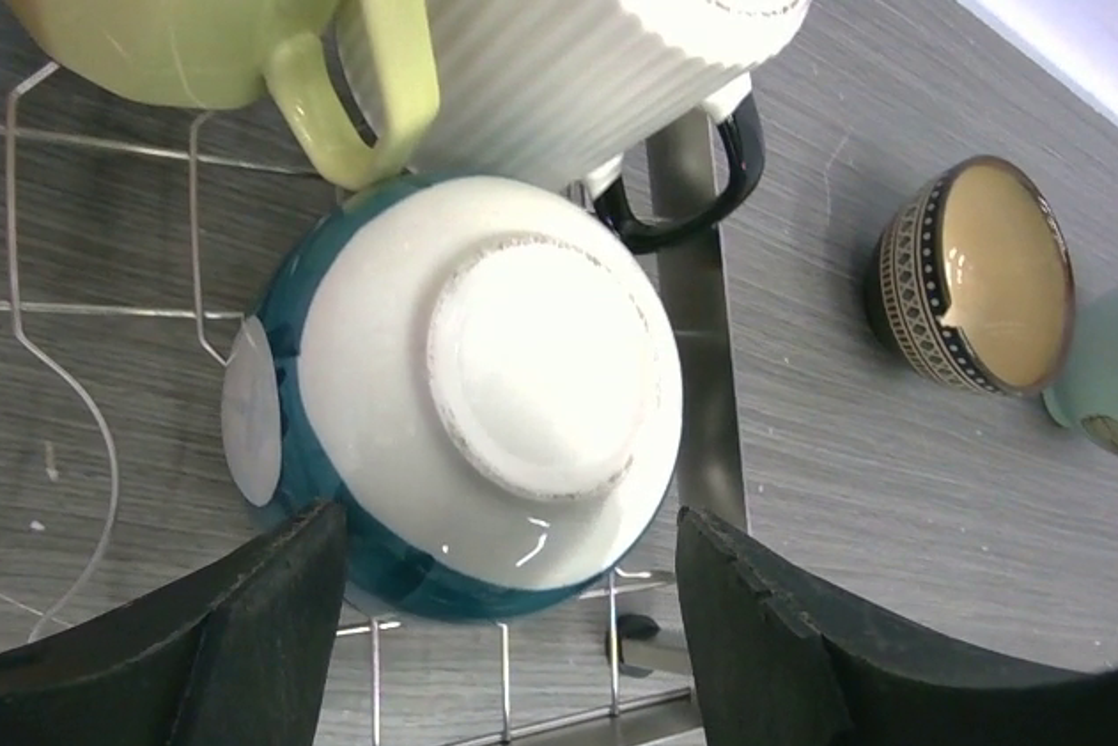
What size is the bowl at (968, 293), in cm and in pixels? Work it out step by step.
Real size ≈ 10.7 cm
Edges: (959, 387), (986, 157)
Size in pixels = √((986 - 959)² + (387 - 157)²) = 232 px
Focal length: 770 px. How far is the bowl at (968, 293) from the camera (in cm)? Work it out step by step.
Depth = focal length × real size / size in pixels = 770 × 10.7 / 232 = 35.5 cm
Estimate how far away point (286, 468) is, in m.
0.149
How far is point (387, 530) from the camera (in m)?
0.143
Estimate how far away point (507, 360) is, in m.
0.142
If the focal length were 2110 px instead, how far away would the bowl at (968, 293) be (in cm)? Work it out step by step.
Depth = focal length × real size / size in pixels = 2110 × 10.7 / 232 = 97.3 cm
